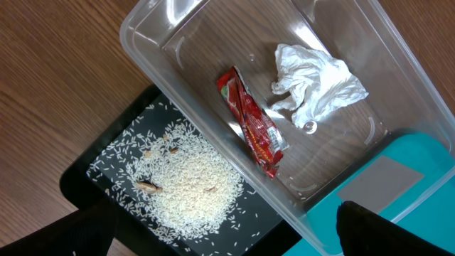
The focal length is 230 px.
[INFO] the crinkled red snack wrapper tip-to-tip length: 13.1 centimetres.
